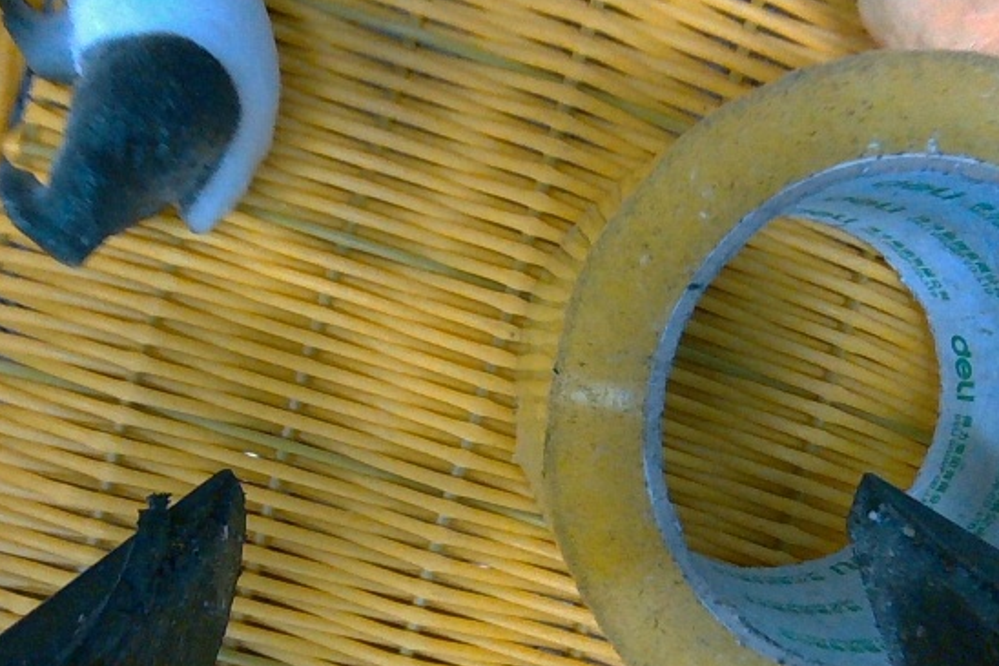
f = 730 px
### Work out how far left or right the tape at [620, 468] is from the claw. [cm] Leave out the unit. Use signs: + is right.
+1.1

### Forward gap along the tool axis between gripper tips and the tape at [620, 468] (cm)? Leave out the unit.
0.5

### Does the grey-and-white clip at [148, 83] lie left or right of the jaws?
left

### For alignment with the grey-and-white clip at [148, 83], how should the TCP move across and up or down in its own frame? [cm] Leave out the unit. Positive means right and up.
-5.9, +5.0

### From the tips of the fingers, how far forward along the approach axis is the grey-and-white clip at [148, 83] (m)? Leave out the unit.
0.036

